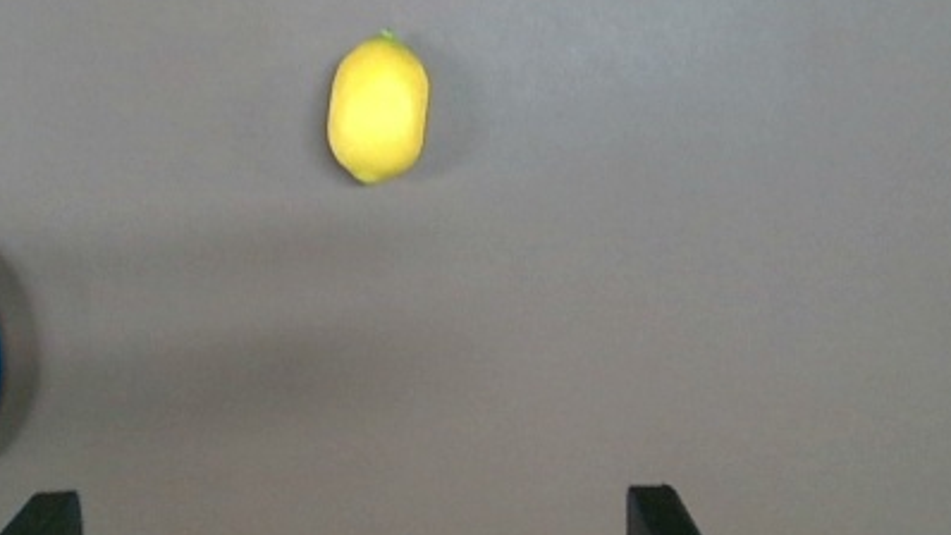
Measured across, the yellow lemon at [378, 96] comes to fifty-six millimetres.
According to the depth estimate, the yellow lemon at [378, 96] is five hundred thirty-two millimetres from the camera.
